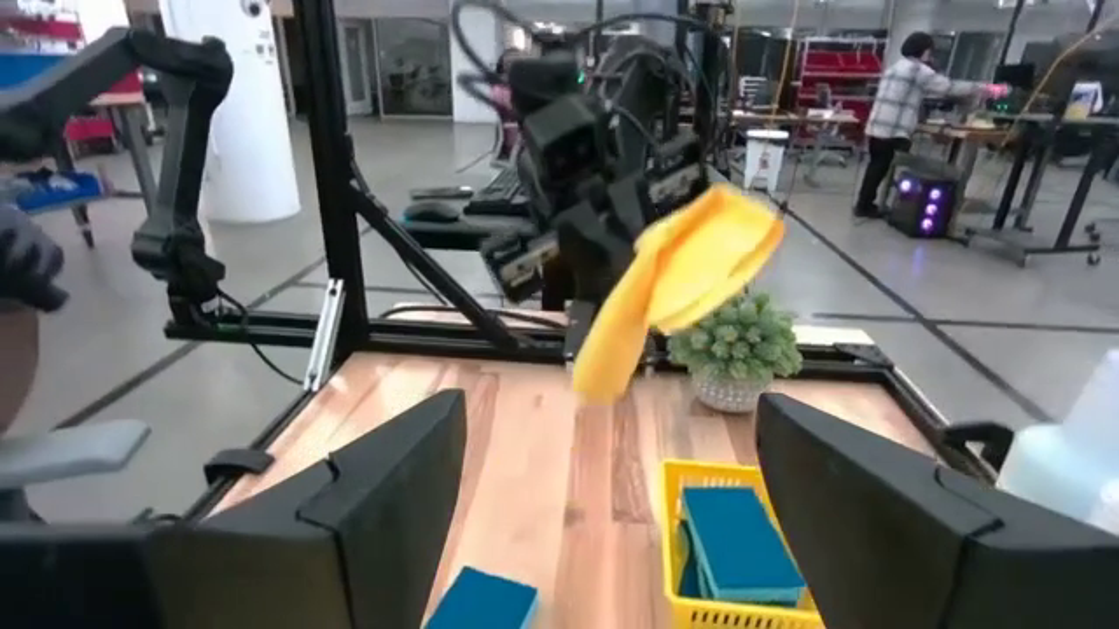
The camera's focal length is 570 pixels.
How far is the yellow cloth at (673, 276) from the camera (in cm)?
34.5
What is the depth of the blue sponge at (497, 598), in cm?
42.8
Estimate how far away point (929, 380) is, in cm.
260.6
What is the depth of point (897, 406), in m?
0.71
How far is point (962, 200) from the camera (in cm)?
471.5
